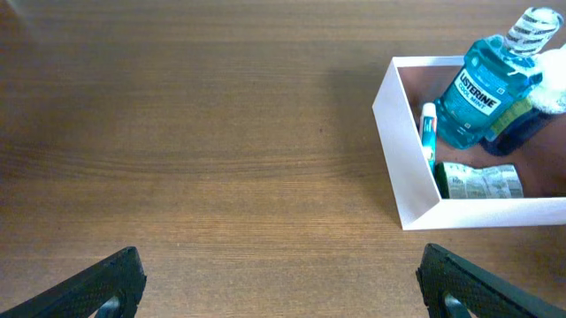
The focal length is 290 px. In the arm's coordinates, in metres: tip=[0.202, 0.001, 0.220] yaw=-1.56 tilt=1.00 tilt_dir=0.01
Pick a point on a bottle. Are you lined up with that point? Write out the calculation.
Bottle: at (498, 76)
Going straight down, the gripper lands at: (281, 309)
Error right in the picture ~ 0.224 m
Error up in the picture ~ 0.208 m
Picture right, in the arm's axes = (cos(yaw), sin(yaw)) = (cos(-1.56), sin(-1.56)) = (0.011, -1.000)
Picture up, in the arm's axes = (-sin(yaw), cos(yaw)) = (1.000, 0.011)
Move = error right * picture right + error up * picture up = 0.224 * (0.011, -1.000) + 0.208 * (1.000, 0.011) = (0.210, -0.222) m
New position = tip + move = (0.202, 0.001) + (0.210, -0.222) = (0.412, -0.221) m
Distance to move = sqrt(0.210**2 + (-0.222)**2) = 0.306 m
Lined up (within 0.02 m)? 0.306 >= 0.02, so no
